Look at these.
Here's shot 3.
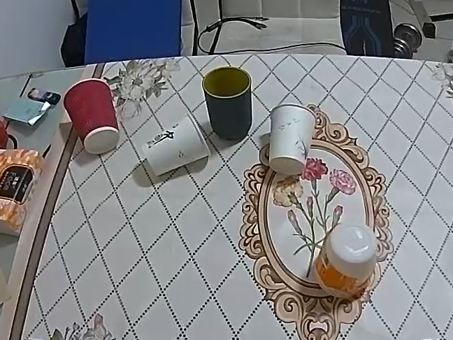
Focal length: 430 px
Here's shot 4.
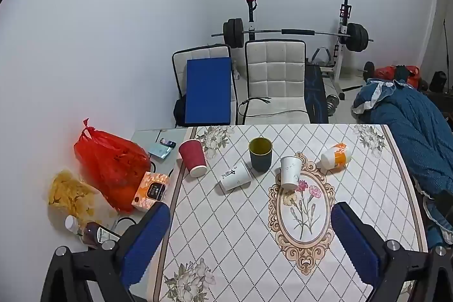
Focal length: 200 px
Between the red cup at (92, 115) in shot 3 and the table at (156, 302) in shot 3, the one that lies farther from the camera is the red cup.
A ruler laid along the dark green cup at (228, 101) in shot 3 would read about 12cm.
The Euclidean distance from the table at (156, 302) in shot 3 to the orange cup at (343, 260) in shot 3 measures 24cm.
